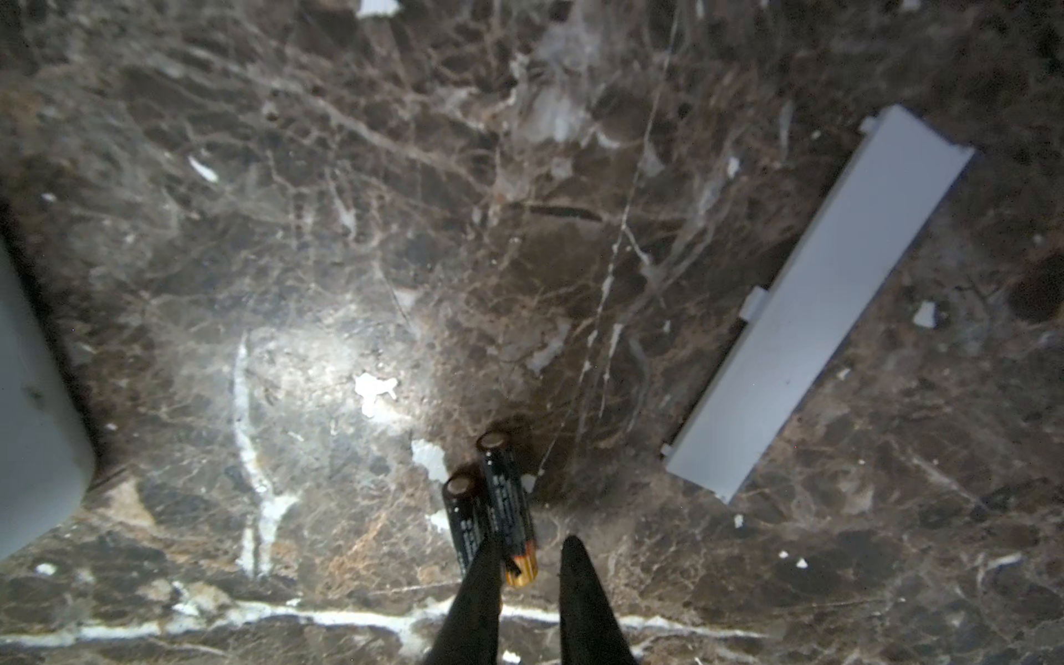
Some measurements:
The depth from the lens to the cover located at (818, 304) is 9.4 centimeters.
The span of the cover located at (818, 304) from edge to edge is 2.5 centimeters.
